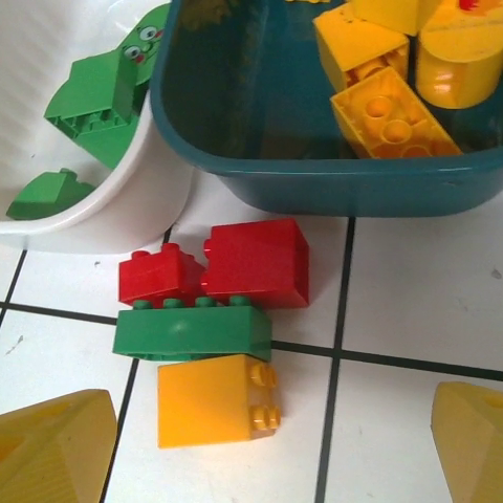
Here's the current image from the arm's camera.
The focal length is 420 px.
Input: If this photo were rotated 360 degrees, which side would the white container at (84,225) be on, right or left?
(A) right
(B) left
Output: (B) left
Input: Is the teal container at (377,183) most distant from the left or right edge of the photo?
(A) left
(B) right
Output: (A) left
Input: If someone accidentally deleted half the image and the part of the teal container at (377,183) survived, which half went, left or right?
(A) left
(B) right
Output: (A) left
